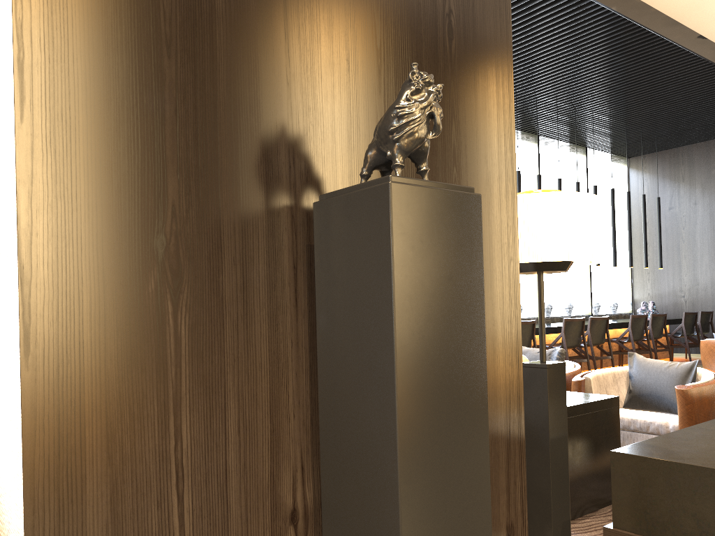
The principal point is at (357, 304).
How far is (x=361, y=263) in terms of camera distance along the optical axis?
113 centimetres

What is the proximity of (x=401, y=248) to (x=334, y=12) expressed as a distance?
631mm

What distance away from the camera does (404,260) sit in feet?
3.55

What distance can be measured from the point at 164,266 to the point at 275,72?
0.47m

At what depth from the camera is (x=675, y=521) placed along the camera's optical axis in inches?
70.0

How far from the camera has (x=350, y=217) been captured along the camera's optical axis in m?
1.16

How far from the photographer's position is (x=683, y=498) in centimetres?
176

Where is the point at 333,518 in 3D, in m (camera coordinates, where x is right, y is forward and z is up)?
(-0.05, 1.22, -0.42)

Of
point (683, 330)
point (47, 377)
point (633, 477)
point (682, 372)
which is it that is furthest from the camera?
point (683, 330)

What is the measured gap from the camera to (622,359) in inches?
367

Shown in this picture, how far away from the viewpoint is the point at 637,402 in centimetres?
366

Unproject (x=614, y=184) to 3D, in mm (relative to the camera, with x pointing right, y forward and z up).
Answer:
(5133, 12331, 2395)

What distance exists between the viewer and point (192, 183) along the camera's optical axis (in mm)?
1151

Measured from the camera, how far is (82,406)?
1.02 metres

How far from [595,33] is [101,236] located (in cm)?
704

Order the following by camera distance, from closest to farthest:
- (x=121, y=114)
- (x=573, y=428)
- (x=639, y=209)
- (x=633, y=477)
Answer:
1. (x=121, y=114)
2. (x=633, y=477)
3. (x=573, y=428)
4. (x=639, y=209)

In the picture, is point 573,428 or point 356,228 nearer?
point 356,228

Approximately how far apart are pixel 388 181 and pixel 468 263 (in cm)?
23

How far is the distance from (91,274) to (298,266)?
1.35 ft

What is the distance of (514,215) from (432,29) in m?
0.54

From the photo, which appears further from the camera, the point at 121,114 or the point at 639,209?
the point at 639,209

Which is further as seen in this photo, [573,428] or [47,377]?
[573,428]

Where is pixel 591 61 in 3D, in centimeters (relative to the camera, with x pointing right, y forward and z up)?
(285, 755, 297)
